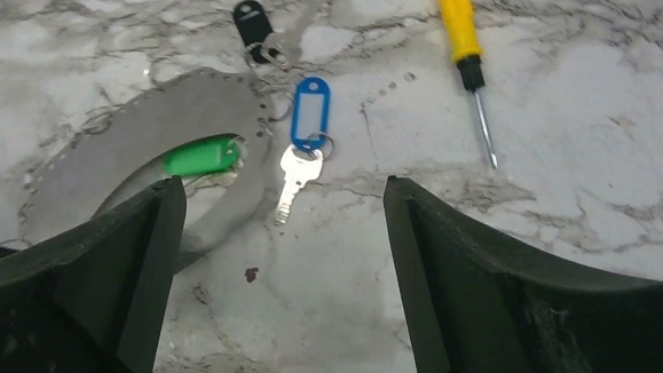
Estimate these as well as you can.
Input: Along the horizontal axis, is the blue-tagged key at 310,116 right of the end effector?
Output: Yes.
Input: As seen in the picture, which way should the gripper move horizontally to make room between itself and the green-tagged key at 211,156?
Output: Right.
